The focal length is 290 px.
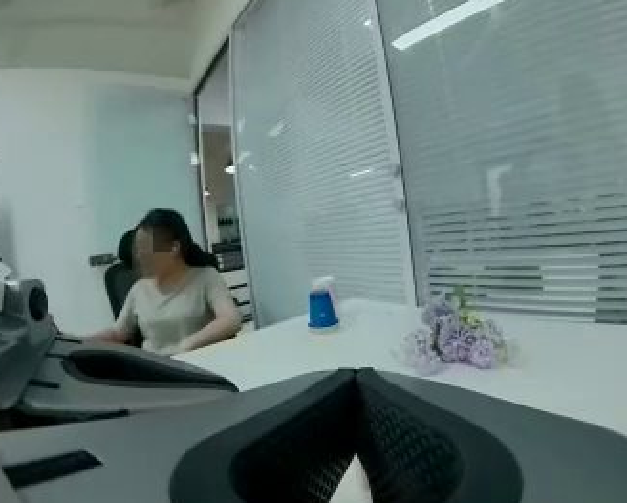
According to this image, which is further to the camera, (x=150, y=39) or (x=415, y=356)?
(x=150, y=39)

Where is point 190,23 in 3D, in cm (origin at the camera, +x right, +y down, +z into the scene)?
(-119.1, -198.7, 212.2)

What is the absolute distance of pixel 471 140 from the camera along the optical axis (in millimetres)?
543

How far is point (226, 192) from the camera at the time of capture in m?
2.296

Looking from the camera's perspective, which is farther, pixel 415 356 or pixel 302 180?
pixel 302 180

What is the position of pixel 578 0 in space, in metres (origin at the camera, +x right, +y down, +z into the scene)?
(0.475, -0.467, 0.282)

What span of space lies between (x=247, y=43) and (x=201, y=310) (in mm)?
1351

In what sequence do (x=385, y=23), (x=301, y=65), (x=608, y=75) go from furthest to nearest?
1. (x=301, y=65)
2. (x=385, y=23)
3. (x=608, y=75)

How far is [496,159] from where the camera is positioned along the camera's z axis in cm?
50.8

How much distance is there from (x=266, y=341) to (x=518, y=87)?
0.775 metres

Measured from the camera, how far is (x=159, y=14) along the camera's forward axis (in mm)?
1997

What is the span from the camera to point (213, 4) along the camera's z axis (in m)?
1.677

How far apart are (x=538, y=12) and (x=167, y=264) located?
1314 mm

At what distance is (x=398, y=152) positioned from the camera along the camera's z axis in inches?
27.61

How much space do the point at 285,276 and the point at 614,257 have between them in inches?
44.59

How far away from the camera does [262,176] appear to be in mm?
1320

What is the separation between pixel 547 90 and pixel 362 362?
620 mm

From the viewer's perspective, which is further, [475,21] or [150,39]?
[150,39]

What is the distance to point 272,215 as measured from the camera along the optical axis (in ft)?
4.237

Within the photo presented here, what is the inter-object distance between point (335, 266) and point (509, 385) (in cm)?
70.7

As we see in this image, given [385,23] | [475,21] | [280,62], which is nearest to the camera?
[475,21]

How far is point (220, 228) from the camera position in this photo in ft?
7.719

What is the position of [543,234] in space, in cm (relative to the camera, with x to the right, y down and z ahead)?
(44.6, -2.6, 45.5)
